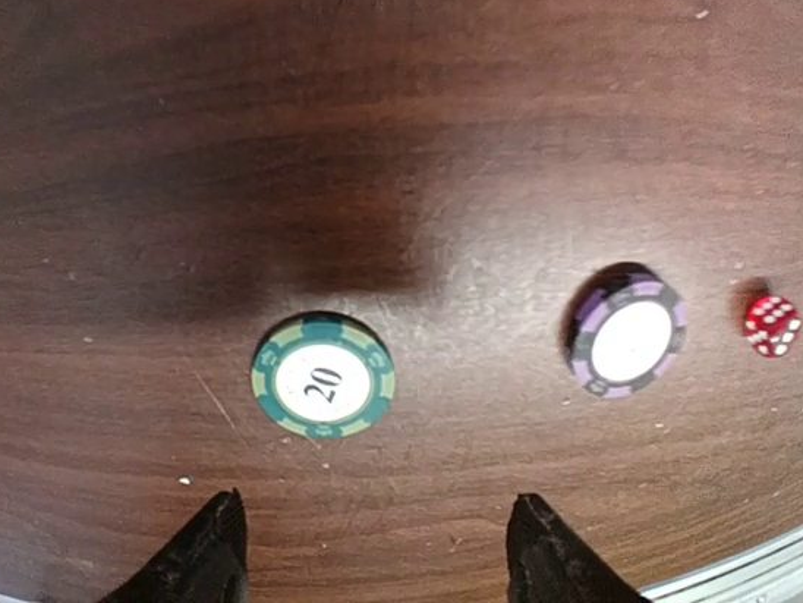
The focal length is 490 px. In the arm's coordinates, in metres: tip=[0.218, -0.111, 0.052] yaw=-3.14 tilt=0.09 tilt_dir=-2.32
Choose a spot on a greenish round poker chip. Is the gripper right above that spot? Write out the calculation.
Greenish round poker chip: at (324, 368)
Spot straight below the gripper: (366, 396)
Gap right in the picture ~ -0.012 m
Gap up in the picture ~ 0.010 m
Picture right, in the arm's axes = (cos(yaw), sin(yaw)) = (cos(-3.14), sin(-3.14)) = (-1.000, -0.002)
Picture up, in the arm's axes = (-sin(yaw), cos(yaw)) = (0.002, -1.000)
Move = gap right * picture right + gap up * picture up = -0.012 * (-1.000, -0.002) + 0.010 * (0.002, -1.000) = (0.012, -0.010) m
Target = tip + move = (0.218, -0.111) + (0.012, -0.010) = (0.230, -0.121) m
Distance to move = sqrt(0.012**2 + (-0.010)**2) = 0.016 m
Lined up (within 0.02 m)? 0.016 < 0.02, so yes
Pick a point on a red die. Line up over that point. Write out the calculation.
Red die: at (774, 323)
Spot straight below the gripper: (366, 396)
Gap right in the picture ~ 0.135 m
Gap up in the picture ~ 0.021 m
Picture right, in the arm's axes = (cos(yaw), sin(yaw)) = (cos(-3.14), sin(-3.14)) = (-1.000, -0.002)
Picture up, in the arm's axes = (-sin(yaw), cos(yaw)) = (0.002, -1.000)
Move = gap right * picture right + gap up * picture up = 0.135 * (-1.000, -0.002) + 0.021 * (0.002, -1.000) = (-0.135, -0.021) m
Target = tip + move = (0.218, -0.111) + (-0.135, -0.021) = (0.083, -0.132) m
Distance to move = sqrt((-0.135)**2 + (-0.021)**2) = 0.137 m
Lined up to begin with (within 0.02 m)? 0.137 >= 0.02, so no
